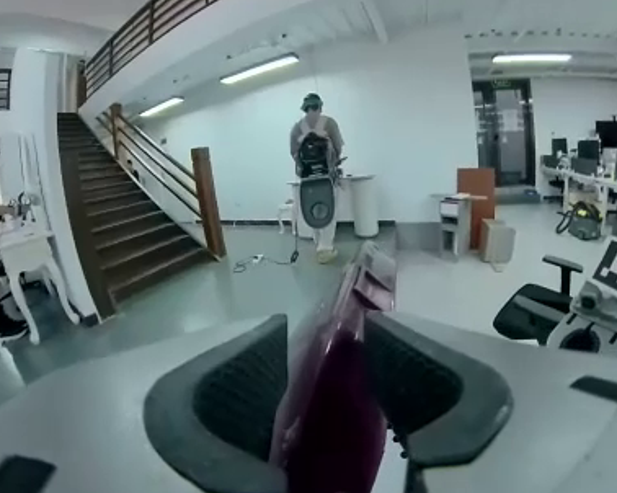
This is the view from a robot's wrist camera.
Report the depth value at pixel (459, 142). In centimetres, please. 244.8
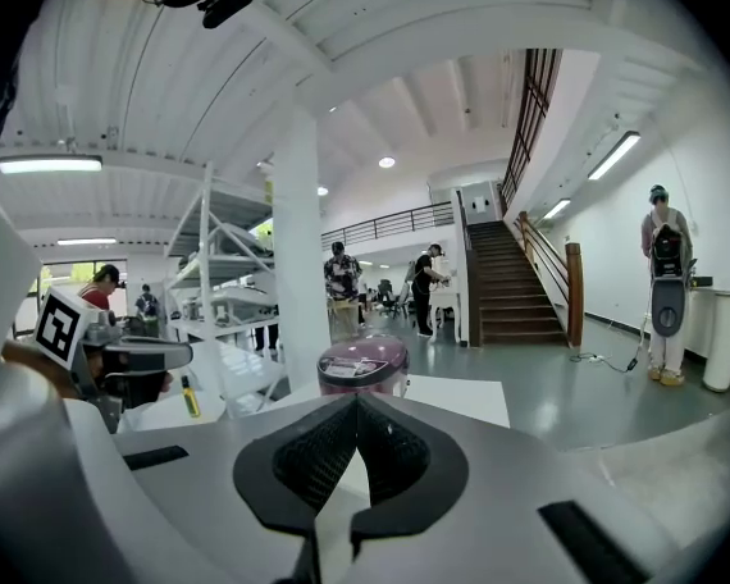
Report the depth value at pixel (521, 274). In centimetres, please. 319.2
